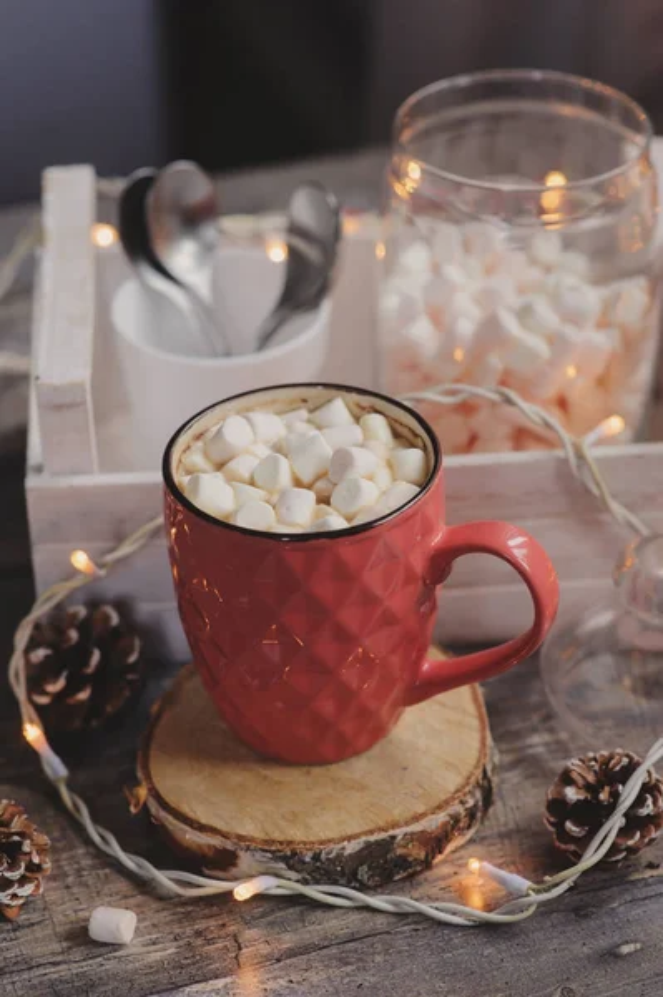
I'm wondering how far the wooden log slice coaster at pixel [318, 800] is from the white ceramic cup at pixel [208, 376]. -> 16.7 centimetres
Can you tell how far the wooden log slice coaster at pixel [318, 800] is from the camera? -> 64.8 centimetres
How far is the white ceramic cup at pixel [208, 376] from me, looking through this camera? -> 72.1 centimetres
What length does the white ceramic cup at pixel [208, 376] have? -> 8.4 centimetres
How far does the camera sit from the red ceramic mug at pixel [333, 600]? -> 61.1 centimetres
